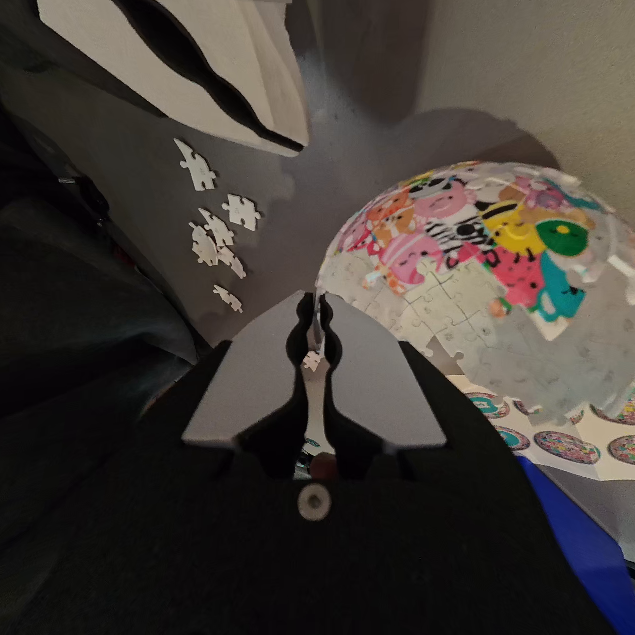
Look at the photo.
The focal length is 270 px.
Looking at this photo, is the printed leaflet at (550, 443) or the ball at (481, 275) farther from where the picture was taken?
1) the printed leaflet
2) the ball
1) the printed leaflet
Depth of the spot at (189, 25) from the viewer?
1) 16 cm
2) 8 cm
2) 8 cm
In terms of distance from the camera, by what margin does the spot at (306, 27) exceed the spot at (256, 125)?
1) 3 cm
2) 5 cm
1) 3 cm
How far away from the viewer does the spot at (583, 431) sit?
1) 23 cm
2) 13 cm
1) 23 cm
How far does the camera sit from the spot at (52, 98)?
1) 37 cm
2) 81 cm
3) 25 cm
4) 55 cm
3) 25 cm
